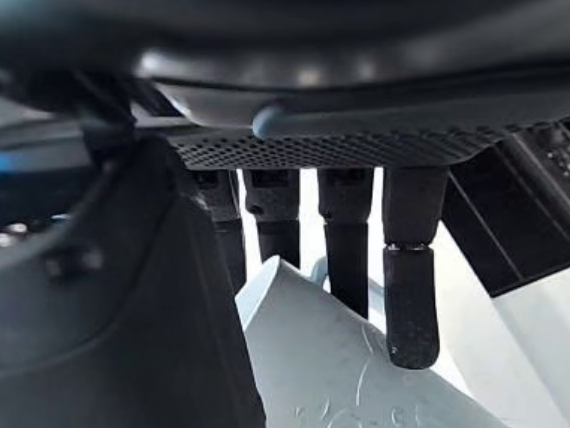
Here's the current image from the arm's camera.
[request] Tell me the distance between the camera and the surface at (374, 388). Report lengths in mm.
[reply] It's 114 millimetres away.
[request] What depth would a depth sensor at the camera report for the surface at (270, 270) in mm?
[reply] The surface at (270, 270) sits about 125 millimetres away.
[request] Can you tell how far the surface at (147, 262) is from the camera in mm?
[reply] I'd say 50 millimetres.
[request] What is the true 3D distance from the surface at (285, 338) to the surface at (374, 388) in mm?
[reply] Roughly 27 millimetres.
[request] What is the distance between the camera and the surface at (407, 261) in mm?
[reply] The camera is 126 millimetres from the surface at (407, 261).
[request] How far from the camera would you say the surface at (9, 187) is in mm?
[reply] Maybe 49 millimetres.
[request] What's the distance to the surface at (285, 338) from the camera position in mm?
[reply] Around 111 millimetres.
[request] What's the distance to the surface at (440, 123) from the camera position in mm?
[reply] Roughly 62 millimetres.
